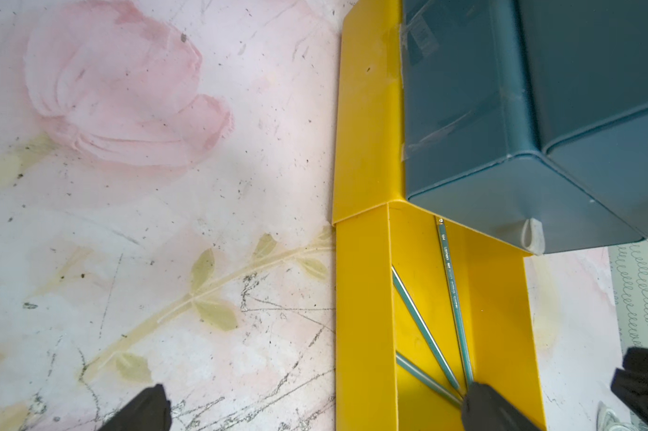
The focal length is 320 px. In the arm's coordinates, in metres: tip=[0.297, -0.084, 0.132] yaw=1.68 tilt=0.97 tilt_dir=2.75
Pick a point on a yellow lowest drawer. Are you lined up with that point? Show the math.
Yellow lowest drawer: pixel (375, 426)
Going straight down, the gripper lands at: (205, 376)
Gap right in the image: about 0.091 m
Gap up in the image: about -0.028 m
Image right, in the arm's axes = (cos(yaw), sin(yaw)) = (cos(1.68), sin(1.68)) = (-0.109, 0.994)
Image up, in the arm's axes = (-sin(yaw), cos(yaw)) = (-0.994, -0.109)
Move = gap right * image right + gap up * image up = 0.091 * (-0.109, 0.994) + (-0.028) * (-0.994, -0.109) = (0.018, 0.094) m
Target = tip + move = (0.297, -0.084) + (0.018, 0.094) = (0.315, 0.010) m
Length of the move = sqrt(0.018^2 + 0.094^2) = 0.096 m
Lined up (within 0.02 m)? 0.096 >= 0.02, so no
